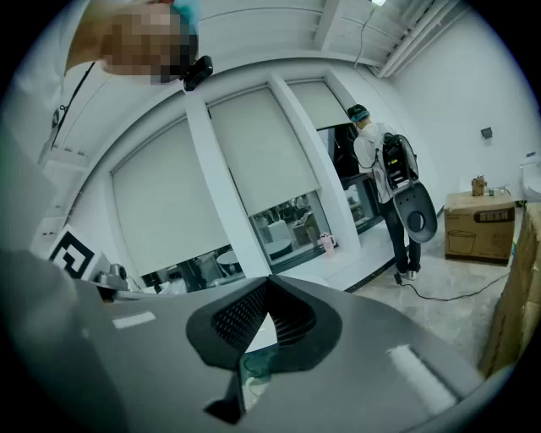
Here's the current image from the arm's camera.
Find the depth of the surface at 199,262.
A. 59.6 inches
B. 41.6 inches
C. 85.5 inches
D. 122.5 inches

A

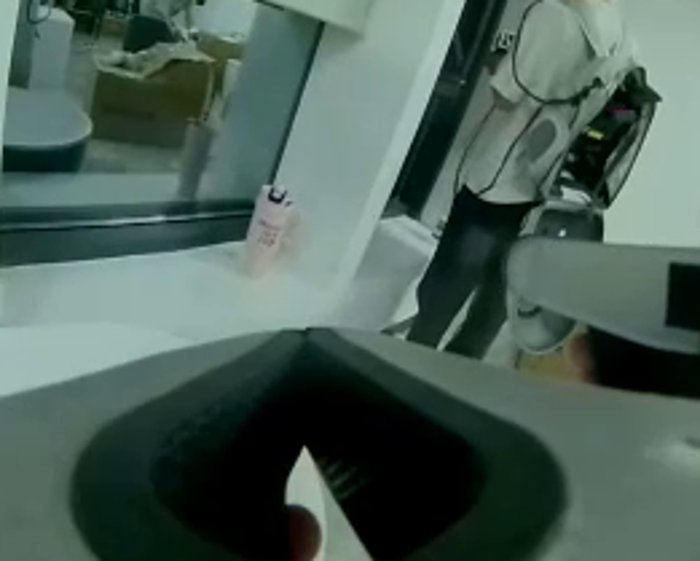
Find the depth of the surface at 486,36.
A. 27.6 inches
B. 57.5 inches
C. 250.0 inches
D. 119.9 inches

B

